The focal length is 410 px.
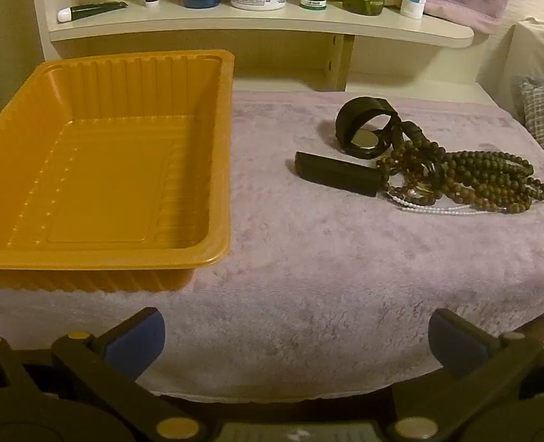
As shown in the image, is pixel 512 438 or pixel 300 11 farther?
pixel 300 11

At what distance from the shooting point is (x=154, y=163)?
0.354m

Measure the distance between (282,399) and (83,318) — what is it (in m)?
0.206

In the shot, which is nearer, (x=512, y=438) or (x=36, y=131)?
(x=512, y=438)

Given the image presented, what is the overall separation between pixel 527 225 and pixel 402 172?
0.427 ft

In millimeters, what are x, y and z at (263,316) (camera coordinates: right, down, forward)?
(-6, 66, 276)

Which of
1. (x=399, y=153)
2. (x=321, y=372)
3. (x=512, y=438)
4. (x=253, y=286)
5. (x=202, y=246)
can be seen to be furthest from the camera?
(x=399, y=153)

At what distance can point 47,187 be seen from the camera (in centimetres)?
32.3

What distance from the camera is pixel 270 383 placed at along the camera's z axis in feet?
1.109

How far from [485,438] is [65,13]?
0.490 m

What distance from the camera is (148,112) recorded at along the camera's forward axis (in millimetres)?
402

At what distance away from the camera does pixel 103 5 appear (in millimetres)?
390

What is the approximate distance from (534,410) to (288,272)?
0.223 m

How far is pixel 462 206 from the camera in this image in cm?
32.9

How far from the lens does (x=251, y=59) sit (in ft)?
1.624

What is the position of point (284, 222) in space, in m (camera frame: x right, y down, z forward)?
(0.009, 0.001, 0.307)

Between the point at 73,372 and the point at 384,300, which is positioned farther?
the point at 384,300

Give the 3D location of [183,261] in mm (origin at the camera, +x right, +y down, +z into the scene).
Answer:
(-45, 20, 200)

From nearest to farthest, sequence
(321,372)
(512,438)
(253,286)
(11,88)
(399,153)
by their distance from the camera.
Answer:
(512,438)
(253,286)
(321,372)
(399,153)
(11,88)

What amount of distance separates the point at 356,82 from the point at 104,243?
370 millimetres

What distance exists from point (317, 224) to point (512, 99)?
390mm

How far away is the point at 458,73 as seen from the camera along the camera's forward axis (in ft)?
1.698

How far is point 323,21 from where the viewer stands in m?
0.384
